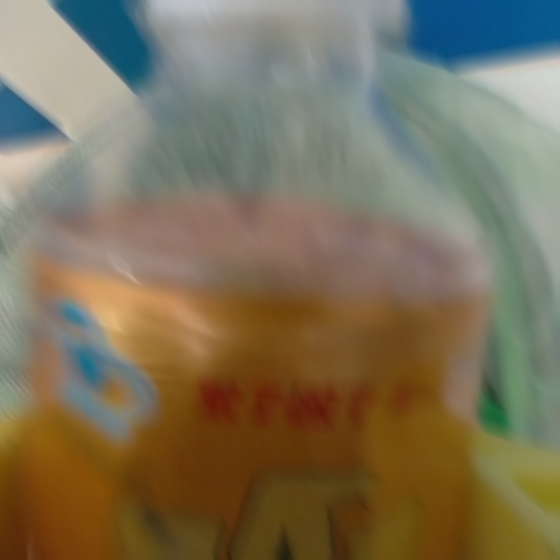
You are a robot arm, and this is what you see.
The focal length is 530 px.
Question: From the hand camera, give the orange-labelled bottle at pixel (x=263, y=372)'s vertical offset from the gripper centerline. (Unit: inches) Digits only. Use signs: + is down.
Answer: -1.2

